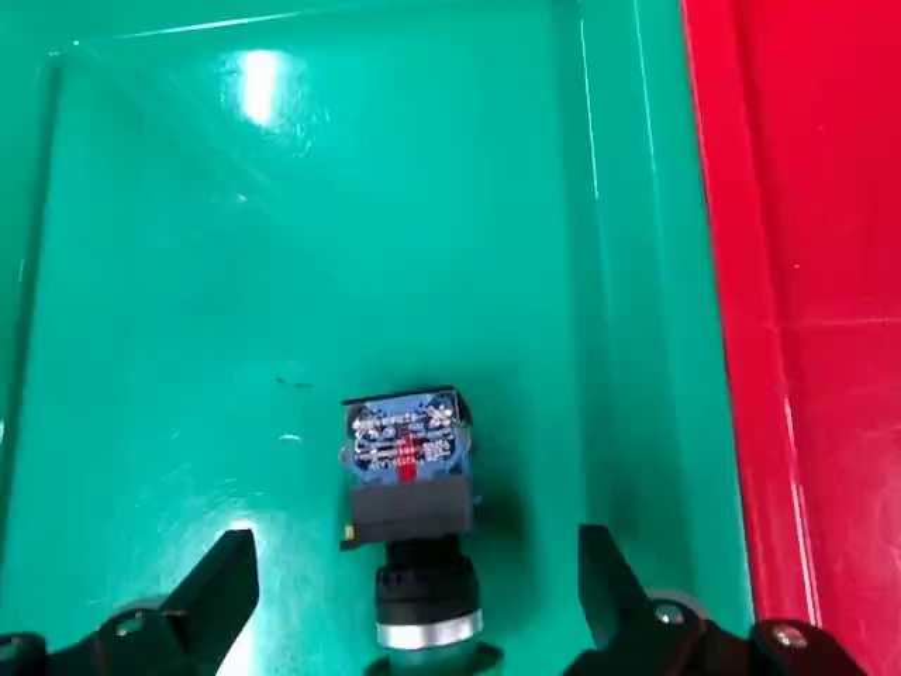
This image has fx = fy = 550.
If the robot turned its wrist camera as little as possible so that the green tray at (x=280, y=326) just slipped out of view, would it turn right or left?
Right.
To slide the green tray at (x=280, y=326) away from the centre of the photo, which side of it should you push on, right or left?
Right.
